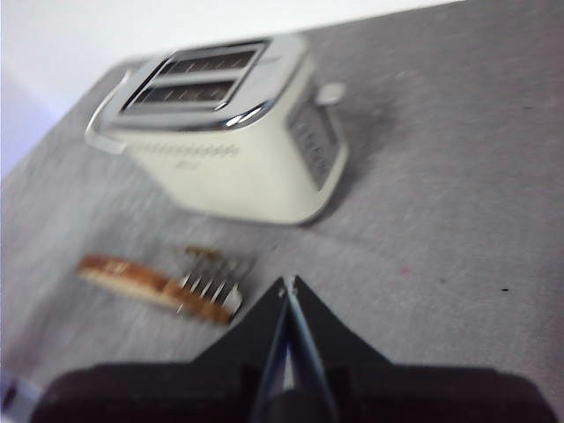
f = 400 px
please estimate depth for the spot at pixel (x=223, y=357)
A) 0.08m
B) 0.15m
A
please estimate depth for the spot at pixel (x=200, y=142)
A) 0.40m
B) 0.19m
A
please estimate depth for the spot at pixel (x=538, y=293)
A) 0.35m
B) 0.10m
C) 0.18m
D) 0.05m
A
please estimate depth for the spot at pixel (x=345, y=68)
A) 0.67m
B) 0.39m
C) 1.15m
A
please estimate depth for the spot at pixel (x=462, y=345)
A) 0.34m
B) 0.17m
A
